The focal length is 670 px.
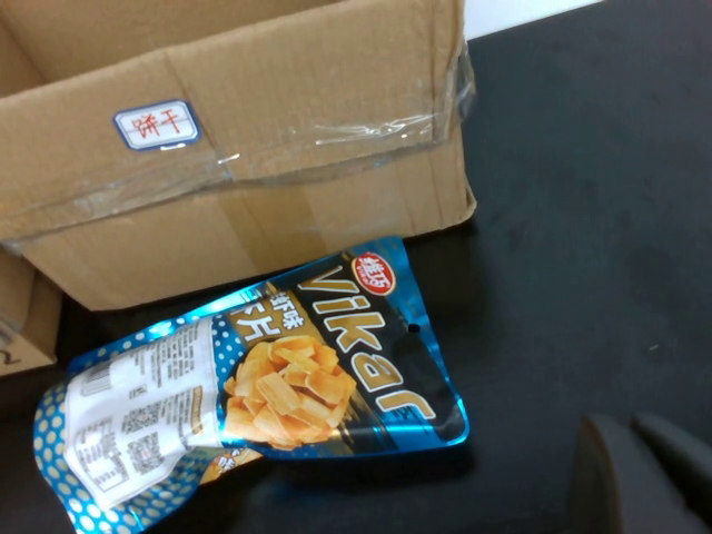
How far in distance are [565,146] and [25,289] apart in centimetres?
37.7

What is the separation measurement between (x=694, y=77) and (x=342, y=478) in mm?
385

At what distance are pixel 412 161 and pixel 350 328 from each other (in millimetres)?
104

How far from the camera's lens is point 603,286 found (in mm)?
414

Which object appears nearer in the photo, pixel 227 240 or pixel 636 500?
pixel 636 500

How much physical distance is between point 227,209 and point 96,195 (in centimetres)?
7.4

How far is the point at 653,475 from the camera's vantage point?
0.092 meters

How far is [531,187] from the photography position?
0.469m

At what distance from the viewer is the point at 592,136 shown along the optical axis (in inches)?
19.11

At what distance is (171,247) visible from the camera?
0.433 metres

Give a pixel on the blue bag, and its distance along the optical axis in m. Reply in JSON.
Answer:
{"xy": [256, 389], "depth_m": 0.368}

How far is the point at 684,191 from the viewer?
442mm

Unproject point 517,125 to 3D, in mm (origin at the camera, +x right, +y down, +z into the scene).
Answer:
(123, -117, 507)

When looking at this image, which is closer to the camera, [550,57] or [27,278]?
[27,278]

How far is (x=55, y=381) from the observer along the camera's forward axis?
448 mm

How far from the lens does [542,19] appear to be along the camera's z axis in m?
0.568

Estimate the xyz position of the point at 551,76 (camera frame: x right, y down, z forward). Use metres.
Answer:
(0.154, -0.160, 0.529)

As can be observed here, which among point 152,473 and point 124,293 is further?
point 124,293
